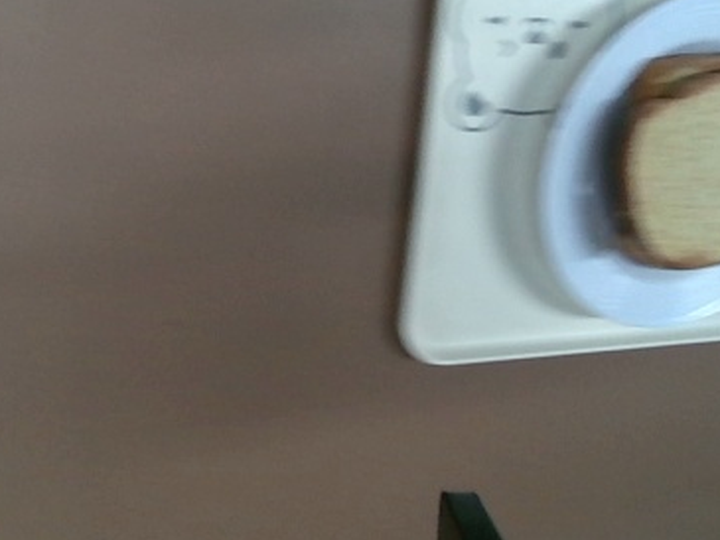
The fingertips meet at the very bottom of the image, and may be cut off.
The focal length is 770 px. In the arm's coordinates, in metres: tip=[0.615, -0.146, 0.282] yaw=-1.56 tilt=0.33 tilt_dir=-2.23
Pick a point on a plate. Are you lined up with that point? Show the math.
Plate: at (622, 290)
Where the gripper would land: (109, 212)
Error right in the picture ≈ 0.332 m
Error up in the picture ≈ -0.079 m
Picture right, in the arm's axes = (cos(yaw), sin(yaw)) = (cos(-1.56), sin(-1.56)) = (0.011, -1.000)
Picture up, in the arm's axes = (-sin(yaw), cos(yaw)) = (1.000, 0.011)
Move = error right × picture right + error up × picture up = 0.332 × (0.011, -1.000) + (-0.079) × (1.000, 0.011) = (-0.075, -0.333) m
New position = tip + move = (0.615, -0.146) + (-0.075, -0.333) = (0.540, -0.479) m
Length of the move = √((-0.075)² + (-0.333)²) = 0.341 m
Lined up (within 0.02 m)? 0.341 ≥ 0.02, so no
